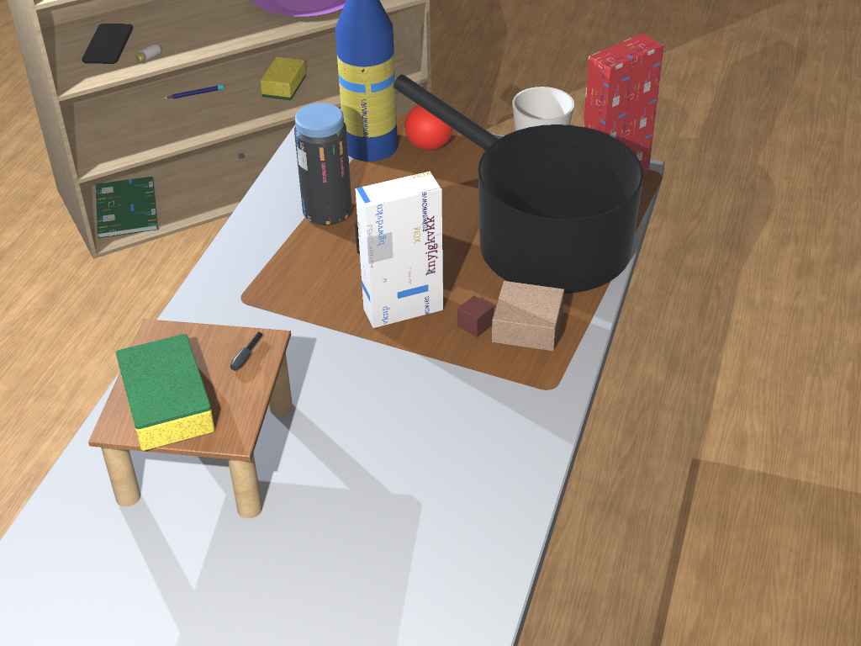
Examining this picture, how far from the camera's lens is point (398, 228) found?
1418 millimetres

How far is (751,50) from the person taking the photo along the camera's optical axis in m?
3.17

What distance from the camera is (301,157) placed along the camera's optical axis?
1587 millimetres

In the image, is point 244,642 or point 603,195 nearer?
point 244,642

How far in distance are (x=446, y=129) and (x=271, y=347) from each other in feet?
1.77

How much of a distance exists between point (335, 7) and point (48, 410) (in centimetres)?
97.4

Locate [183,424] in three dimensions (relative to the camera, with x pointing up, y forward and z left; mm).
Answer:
(-98, 1220, 238)

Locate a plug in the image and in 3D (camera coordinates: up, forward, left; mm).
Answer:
(245, 353), at (-32, 1310, 192)

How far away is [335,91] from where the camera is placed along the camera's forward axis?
2693 mm

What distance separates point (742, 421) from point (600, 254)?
2.738 feet

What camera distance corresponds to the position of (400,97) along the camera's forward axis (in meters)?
2.90

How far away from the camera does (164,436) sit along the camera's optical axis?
1.22m

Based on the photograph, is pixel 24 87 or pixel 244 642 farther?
pixel 24 87

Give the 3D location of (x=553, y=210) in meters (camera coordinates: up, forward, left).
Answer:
(0.147, 1.662, -0.162)

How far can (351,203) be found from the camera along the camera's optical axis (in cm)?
166.3

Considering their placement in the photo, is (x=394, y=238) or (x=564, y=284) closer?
(x=394, y=238)

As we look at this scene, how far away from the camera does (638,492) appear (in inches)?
83.24

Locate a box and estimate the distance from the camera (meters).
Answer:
(625, 93), 1.603 meters

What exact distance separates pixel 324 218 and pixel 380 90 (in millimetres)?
195
